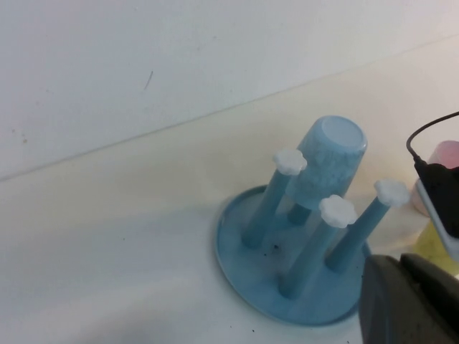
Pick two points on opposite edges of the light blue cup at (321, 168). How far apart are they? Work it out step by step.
Actual size ≈ 14.2 cm
Edge pixels: (297, 223), (345, 118)
Apparent size = √((345 − 297)² + (223 − 118)²) = 115 px
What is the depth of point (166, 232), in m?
0.510
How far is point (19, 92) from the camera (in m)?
0.448
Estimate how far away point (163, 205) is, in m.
0.538
